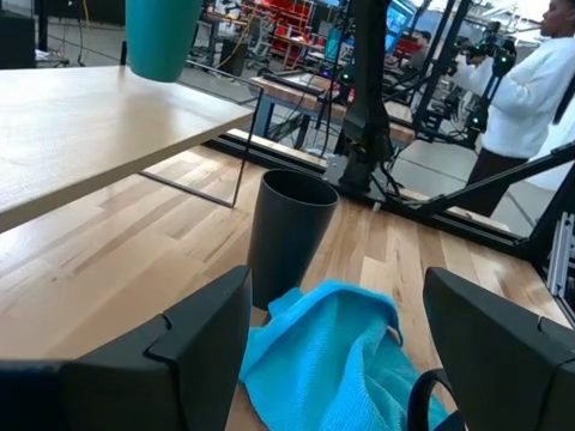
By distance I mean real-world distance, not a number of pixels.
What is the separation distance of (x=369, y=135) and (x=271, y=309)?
456mm

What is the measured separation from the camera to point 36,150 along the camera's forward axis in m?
0.26

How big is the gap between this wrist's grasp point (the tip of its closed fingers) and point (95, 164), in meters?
0.22

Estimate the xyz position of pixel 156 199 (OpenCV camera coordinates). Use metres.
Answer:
(-0.183, -0.023, 0.557)

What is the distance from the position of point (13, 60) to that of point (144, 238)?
130.10 inches

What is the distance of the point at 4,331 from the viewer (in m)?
0.31

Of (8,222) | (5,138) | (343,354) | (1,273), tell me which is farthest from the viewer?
(1,273)

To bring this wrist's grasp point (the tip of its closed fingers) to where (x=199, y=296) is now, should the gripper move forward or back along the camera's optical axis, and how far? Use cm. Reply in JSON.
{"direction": "back", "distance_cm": 2.2}

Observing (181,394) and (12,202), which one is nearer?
(181,394)

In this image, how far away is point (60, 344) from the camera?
30.8 cm

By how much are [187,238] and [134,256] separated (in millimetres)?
74

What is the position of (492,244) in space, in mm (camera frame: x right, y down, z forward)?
(401, 57, 731)

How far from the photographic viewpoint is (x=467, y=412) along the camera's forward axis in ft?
0.27

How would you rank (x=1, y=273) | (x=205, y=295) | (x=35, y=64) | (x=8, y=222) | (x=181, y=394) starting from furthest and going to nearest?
(x=35, y=64), (x=1, y=273), (x=8, y=222), (x=205, y=295), (x=181, y=394)

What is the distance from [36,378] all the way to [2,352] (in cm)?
32.4

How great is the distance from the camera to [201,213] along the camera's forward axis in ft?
1.82

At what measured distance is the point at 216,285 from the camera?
3.66 inches

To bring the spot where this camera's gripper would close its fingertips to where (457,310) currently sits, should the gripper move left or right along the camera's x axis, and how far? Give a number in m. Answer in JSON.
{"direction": "right", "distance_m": 0.021}

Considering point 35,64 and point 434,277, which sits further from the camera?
point 35,64

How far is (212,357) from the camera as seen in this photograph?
0.08 meters

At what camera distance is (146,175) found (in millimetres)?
616

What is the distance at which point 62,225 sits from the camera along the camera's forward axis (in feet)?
1.46

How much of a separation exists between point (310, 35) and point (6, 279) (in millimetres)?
4061

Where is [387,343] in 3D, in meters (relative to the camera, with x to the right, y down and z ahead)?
(0.101, 0.129, 0.384)

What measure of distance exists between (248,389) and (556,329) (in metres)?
0.28

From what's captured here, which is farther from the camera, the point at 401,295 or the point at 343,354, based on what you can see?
the point at 401,295

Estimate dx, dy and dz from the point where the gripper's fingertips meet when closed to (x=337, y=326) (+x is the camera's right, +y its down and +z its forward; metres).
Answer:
(0.026, 0.075, 0.223)
